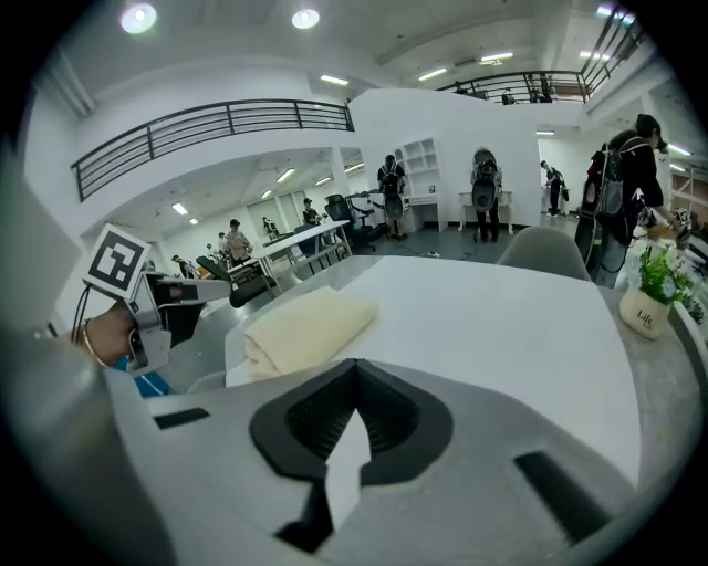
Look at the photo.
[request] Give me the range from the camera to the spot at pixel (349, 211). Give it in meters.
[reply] 3.09 m
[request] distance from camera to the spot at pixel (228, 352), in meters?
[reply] 0.38 m
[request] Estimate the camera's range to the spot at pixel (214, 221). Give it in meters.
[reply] 4.20 m
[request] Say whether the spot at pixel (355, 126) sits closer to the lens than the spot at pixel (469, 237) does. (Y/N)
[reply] N
